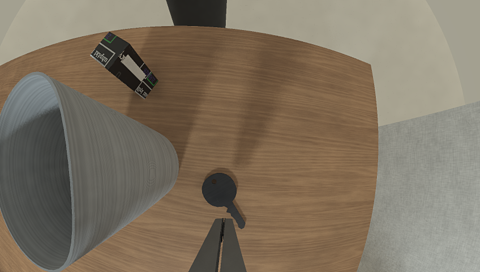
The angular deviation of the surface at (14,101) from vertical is 0°.
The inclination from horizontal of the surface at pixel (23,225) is 90°.
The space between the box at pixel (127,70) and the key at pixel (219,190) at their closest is 8.9 cm.
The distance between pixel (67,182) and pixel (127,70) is 8.3 cm.
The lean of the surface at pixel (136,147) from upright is 1°.
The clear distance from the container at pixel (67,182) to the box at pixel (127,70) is 2.6 cm.
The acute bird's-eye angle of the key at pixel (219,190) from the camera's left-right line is 42°.
